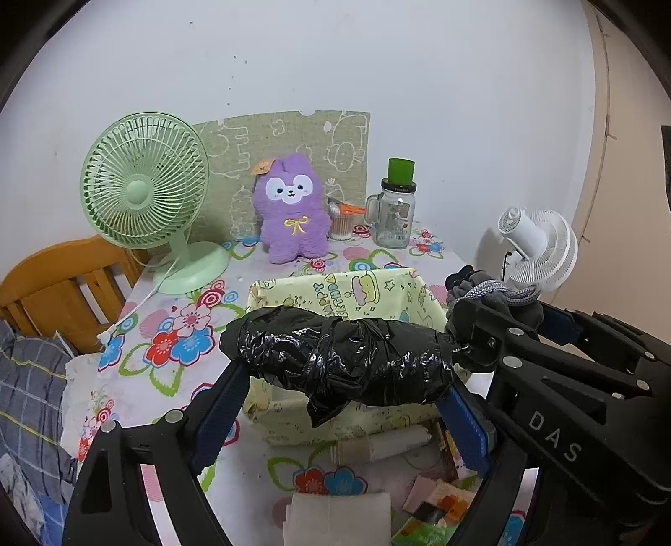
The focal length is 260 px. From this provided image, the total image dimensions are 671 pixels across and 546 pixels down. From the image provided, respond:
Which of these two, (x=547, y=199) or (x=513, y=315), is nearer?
(x=513, y=315)

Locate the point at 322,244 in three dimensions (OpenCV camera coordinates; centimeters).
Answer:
(-3.0, -9.4, 49.2)

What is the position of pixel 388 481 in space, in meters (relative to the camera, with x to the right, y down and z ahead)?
(0.048, 0.180, 0.197)

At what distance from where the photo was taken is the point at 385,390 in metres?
0.10

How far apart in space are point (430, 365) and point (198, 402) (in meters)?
0.09

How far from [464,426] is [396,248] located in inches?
19.23

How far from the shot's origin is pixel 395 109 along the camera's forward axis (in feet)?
1.54

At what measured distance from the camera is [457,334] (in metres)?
0.12

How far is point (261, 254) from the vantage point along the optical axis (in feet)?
1.68

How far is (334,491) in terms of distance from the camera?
18.9 centimetres

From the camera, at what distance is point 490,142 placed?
0.56 metres

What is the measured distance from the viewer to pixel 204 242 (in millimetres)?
518

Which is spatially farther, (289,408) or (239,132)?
(239,132)

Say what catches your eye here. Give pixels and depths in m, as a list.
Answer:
- green lid [401, 171]: 0.443 m
- purple plush toy [294, 210]: 0.451 m
- green desk fan [145, 198]: 0.259 m
- pale yellow cartoon-print fabric bin [369, 290]: 0.304 m

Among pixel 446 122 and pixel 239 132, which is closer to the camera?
pixel 239 132

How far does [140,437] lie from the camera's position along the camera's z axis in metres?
0.06

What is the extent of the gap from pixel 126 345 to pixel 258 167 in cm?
41.3

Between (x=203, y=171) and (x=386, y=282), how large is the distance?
0.984 ft
